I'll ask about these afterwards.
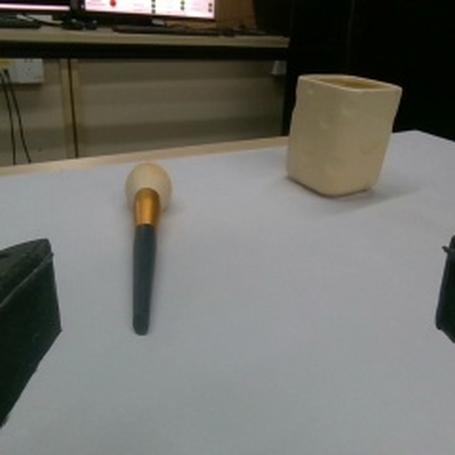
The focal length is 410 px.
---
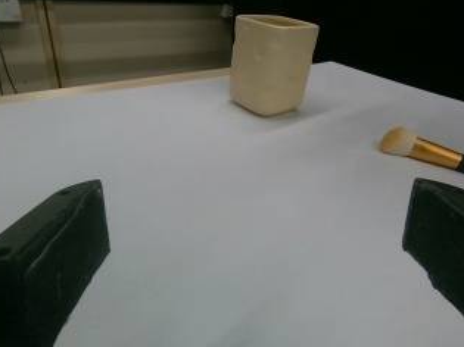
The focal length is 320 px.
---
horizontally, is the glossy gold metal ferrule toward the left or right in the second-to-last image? left
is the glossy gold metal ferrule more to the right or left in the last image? right
